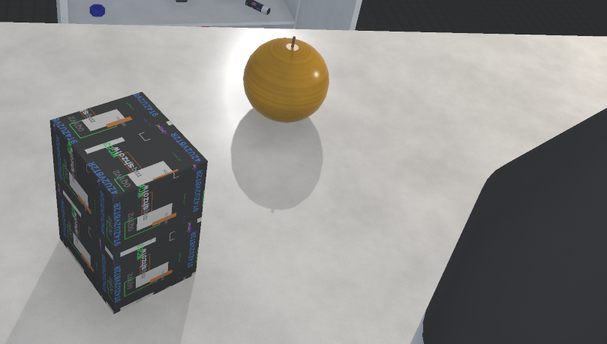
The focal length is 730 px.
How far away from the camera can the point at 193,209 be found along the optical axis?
47.1 centimetres

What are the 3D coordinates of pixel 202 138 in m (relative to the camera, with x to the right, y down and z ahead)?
(-0.088, -0.029, 0.633)

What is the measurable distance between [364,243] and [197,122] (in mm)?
189

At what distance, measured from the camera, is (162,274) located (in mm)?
495

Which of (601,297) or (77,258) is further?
(77,258)

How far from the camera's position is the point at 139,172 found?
43.1cm

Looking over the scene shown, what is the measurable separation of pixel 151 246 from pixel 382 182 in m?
0.236

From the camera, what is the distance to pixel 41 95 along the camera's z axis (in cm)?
63.9

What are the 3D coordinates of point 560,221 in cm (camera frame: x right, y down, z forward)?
(8.6, 1.6, 24.4)

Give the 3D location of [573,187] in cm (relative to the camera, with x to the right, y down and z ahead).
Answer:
(9.0, 0.5, 24.3)

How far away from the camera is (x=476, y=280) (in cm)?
27.3

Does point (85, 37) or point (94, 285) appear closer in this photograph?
point (94, 285)

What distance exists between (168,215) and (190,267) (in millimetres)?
67

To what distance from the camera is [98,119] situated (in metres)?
0.460

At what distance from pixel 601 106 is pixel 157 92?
0.465 m

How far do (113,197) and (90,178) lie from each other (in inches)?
1.06

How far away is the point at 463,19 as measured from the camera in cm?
272.2

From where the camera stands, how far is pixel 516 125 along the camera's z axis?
2.385 ft

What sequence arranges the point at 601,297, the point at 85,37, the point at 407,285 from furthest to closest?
the point at 85,37 > the point at 407,285 > the point at 601,297

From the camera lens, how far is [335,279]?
542 mm

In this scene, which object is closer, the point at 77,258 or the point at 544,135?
the point at 77,258

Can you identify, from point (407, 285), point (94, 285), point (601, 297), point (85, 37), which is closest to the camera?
point (601, 297)

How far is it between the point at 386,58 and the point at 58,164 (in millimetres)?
410
